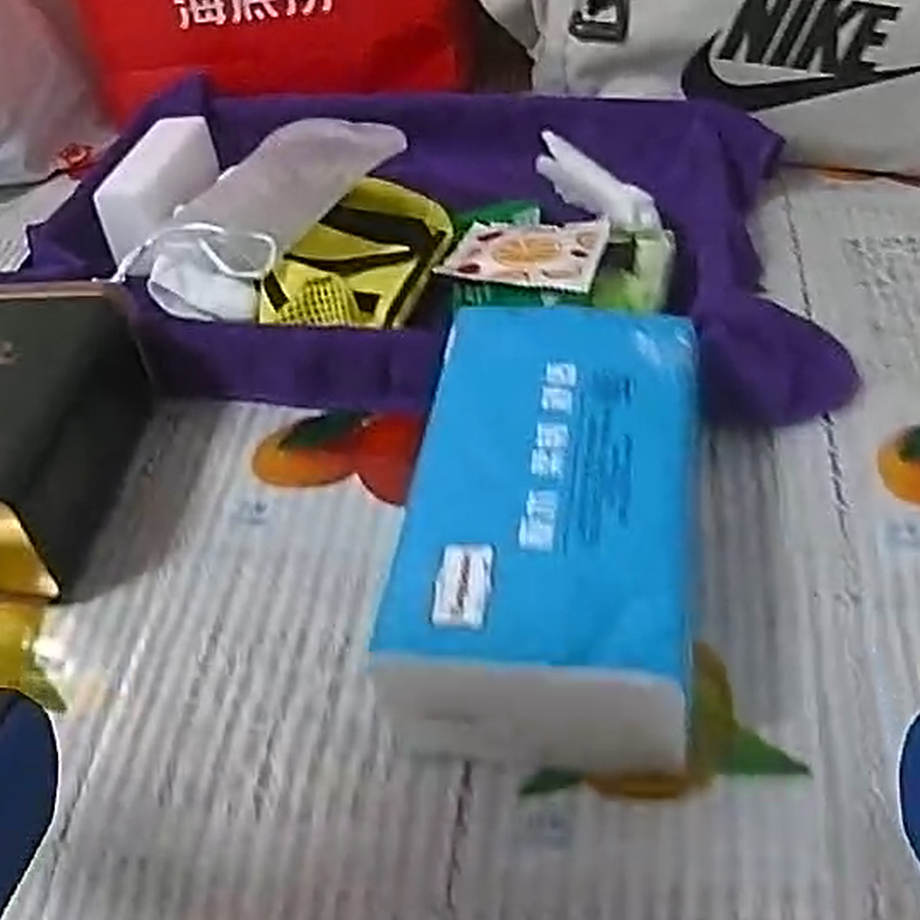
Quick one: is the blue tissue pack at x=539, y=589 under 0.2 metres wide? Yes.
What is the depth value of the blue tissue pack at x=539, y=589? 28.9 centimetres.
